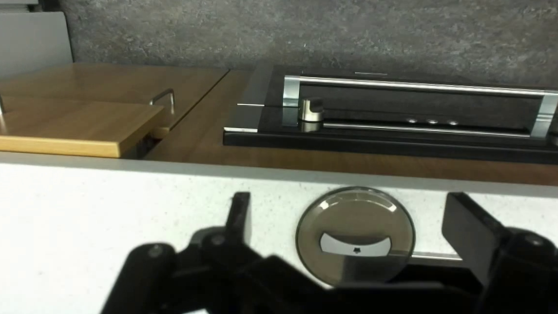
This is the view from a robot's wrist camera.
Between the spot at pixel 373,4 and the table at 86,236, the one closer to the camera is the table at 86,236.
Seen from the camera, of the spot at pixel 63,269 and the spot at pixel 30,15 the further one is the spot at pixel 30,15.
The z-distance from the camera to the spot at pixel 74,209 is 13.5 inches.
Ranking the spot at pixel 50,249 and the spot at pixel 346,84 by depth, the farther comes out as the spot at pixel 346,84.
